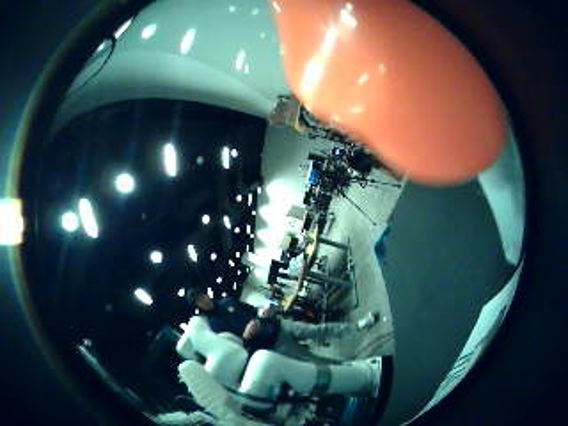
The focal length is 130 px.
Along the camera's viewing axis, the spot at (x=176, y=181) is 2.8 metres out.
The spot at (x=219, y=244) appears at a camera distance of 5.0 metres.
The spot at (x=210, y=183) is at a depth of 3.9 metres.
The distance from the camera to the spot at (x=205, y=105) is 2.7 metres.
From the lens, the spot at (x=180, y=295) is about 3.3 metres away.
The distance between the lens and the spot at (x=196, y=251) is 3.9 metres.
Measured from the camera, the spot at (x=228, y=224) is 5.1 metres away.
